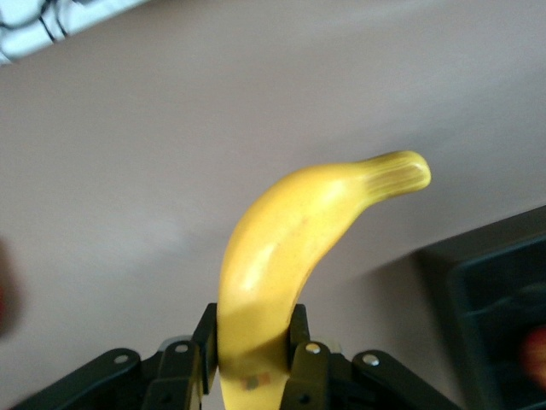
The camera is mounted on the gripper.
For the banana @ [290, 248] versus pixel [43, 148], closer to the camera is the banana @ [290, 248].
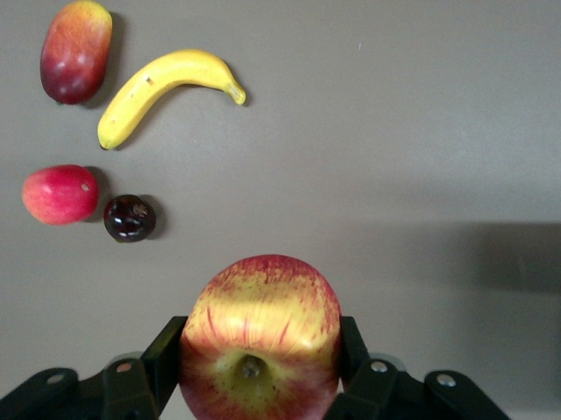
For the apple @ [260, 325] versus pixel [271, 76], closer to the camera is the apple @ [260, 325].
